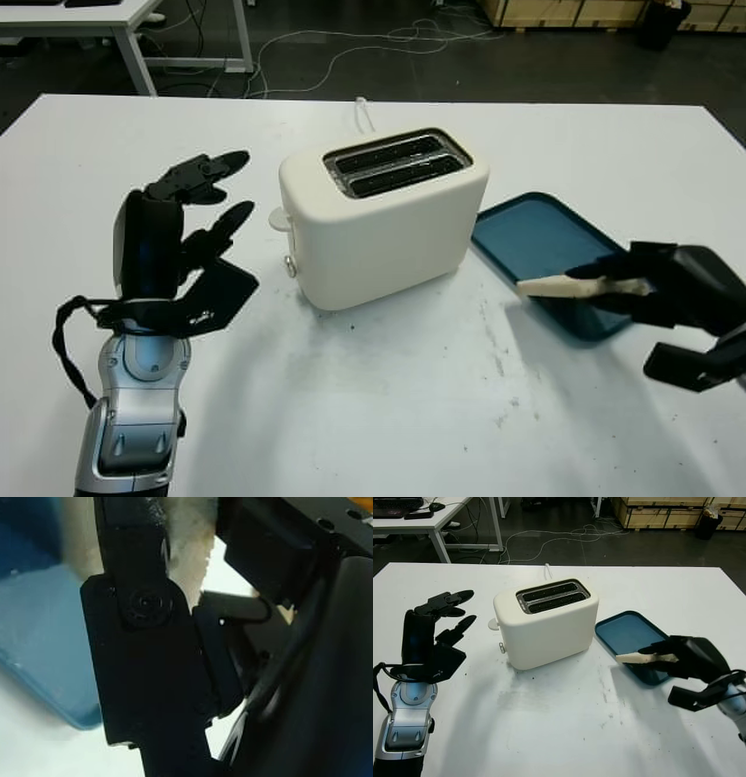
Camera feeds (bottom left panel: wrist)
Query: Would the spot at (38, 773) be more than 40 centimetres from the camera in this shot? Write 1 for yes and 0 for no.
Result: 0
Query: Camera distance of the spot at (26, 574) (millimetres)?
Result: I'd estimate 178 millimetres.
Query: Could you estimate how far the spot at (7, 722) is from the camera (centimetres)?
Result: Roughly 19.1 centimetres.
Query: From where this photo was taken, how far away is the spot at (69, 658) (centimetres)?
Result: About 21.7 centimetres from the camera.
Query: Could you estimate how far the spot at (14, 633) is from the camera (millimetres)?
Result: That's 180 millimetres.
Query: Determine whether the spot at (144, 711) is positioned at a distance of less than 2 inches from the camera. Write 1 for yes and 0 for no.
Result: 0
